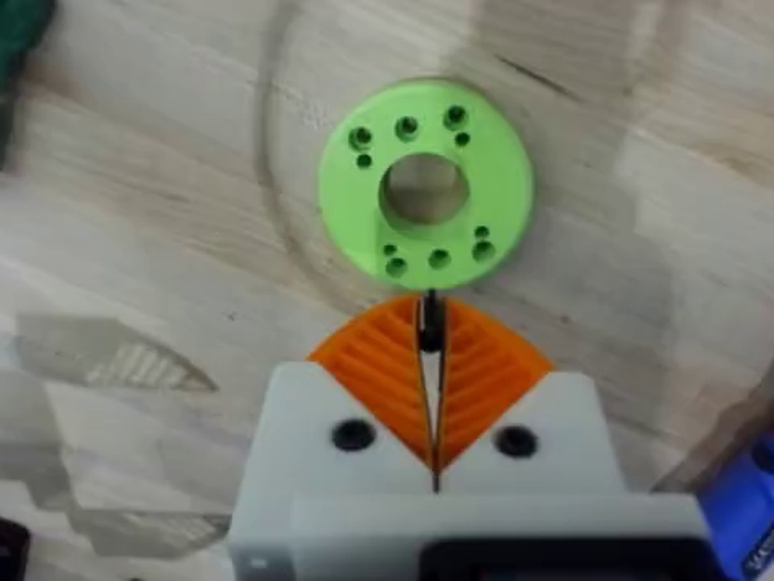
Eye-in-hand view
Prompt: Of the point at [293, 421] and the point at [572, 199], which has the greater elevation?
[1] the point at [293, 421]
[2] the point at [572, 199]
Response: [1] the point at [293, 421]

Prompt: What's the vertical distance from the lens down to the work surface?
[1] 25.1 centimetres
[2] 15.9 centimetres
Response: [1] 25.1 centimetres

